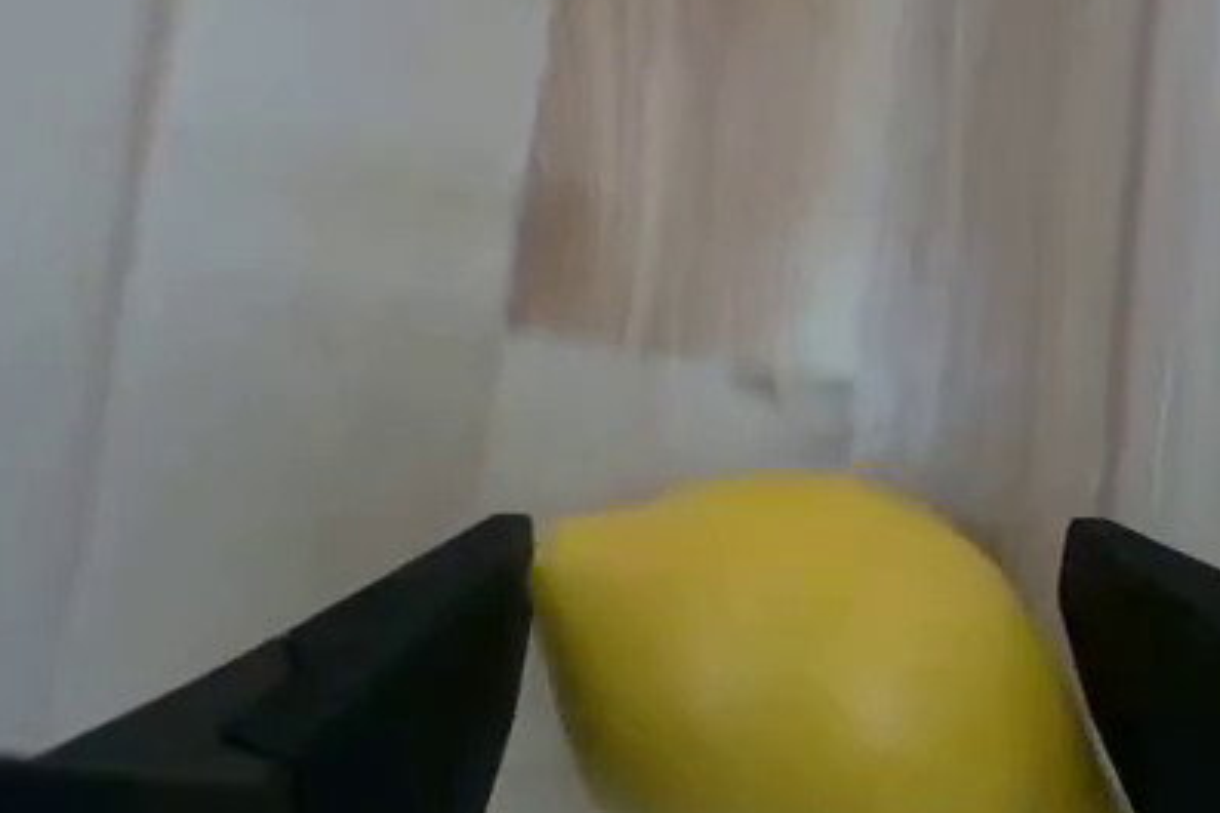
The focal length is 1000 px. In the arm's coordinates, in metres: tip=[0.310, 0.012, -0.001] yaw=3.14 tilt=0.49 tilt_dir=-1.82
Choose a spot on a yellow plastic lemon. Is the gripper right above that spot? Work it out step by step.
Yellow plastic lemon: pixel (805, 697)
Going straight down, the gripper lands at: (803, 555)
Offset right in the image ≈ -0.004 m
Offset up in the image ≈ -0.011 m
Image right, in the arm's axes = (cos(yaw), sin(yaw)) = (cos(3.14), sin(3.14)) = (-1.000, 0.002)
Image up, in the arm's axes = (-sin(yaw), cos(yaw)) = (-0.002, -1.000)
Move = offset right × image right + offset up × image up = -0.004 × (-1.000, 0.002) + (-0.011) × (-0.002, -1.000) = (0.004, 0.011) m
New position = tip + move = (0.310, 0.012) + (0.004, 0.011) = (0.314, 0.023) m
Distance to move = √(0.004² + 0.011²) = 0.012 m
Lined up (within 0.02 m)? 0.012 < 0.02, so yes
